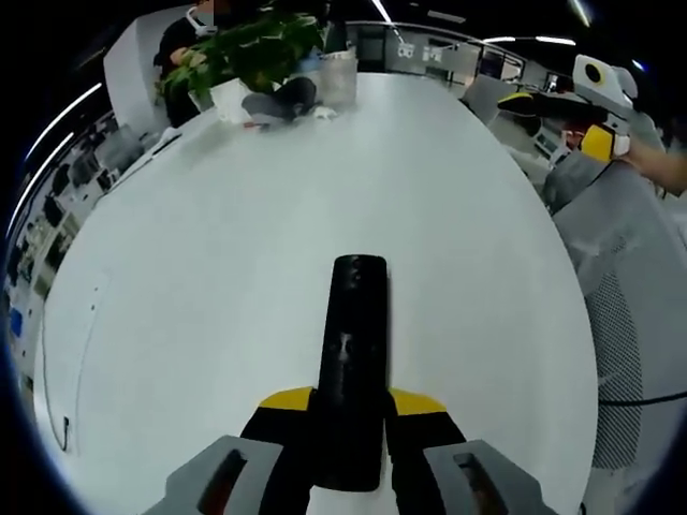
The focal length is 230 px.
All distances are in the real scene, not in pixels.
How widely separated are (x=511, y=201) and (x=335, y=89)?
415 mm

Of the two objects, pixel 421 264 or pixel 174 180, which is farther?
pixel 174 180

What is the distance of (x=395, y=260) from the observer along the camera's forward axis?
0.177 m

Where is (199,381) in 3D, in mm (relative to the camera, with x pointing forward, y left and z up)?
(123, 113, -76)

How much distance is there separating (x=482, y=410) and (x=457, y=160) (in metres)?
0.307

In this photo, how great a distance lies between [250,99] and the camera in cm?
28.2

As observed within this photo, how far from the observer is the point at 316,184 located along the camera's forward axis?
0.769 feet

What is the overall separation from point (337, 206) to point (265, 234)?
0.240 feet

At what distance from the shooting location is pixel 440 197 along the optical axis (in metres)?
0.221

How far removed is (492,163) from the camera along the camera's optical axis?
27.9 centimetres

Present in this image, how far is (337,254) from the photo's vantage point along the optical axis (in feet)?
0.592

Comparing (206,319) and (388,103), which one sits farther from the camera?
(388,103)

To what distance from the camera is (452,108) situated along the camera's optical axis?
0.457m

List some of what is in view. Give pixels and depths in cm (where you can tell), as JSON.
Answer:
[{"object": "grey mesh chair", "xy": [617, 279]}, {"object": "potted plant", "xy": [251, 48]}, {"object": "clear cup", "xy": [337, 77]}, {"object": "long black remote control", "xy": [353, 322], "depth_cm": 12.1}, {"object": "white table", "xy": [216, 279], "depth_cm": 16.9}]

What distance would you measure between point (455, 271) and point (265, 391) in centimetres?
16.4

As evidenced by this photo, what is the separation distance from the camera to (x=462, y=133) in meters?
0.341

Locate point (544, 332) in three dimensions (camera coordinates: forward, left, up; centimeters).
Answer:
(13.7, -15.9, -4.7)

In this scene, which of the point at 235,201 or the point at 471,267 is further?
the point at 235,201
